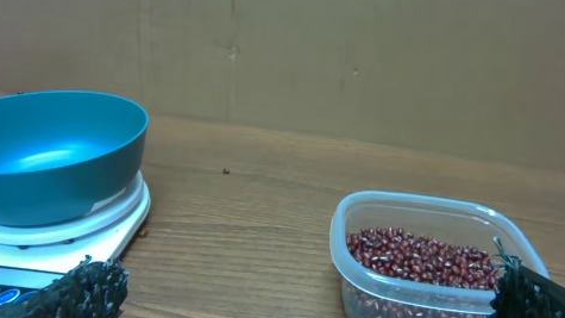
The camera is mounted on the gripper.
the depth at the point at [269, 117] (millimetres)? 634 millimetres
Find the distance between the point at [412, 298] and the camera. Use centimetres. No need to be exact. 25 centimetres
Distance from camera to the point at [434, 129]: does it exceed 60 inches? no
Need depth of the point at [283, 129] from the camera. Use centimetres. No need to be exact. 64 centimetres
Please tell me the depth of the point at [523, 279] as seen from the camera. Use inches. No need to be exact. 3 inches
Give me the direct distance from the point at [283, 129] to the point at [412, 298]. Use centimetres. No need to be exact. 42 centimetres
